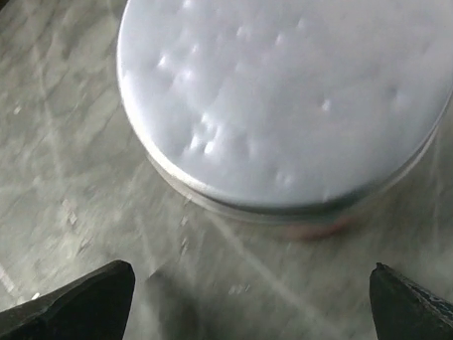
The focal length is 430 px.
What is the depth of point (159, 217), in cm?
16.4
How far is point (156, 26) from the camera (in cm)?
10.4
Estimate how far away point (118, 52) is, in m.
0.103
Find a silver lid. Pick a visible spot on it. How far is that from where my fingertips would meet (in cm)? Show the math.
Where the fingertips would meet: pixel (249, 270), depth ≈ 14.9 cm
Silver lid: pixel (287, 73), depth ≈ 9.8 cm
Forward = object depth - fingertip depth = 9.8 - 14.9 = -5.1 cm
Right of the fingertips ≈ 1.1 cm
Down from the fingertips ≈ -5.1 cm
Distance = √(forward² + right² + down²) = √((-5.1)² + 1.1² + (-5.1)²) = 7.3 cm
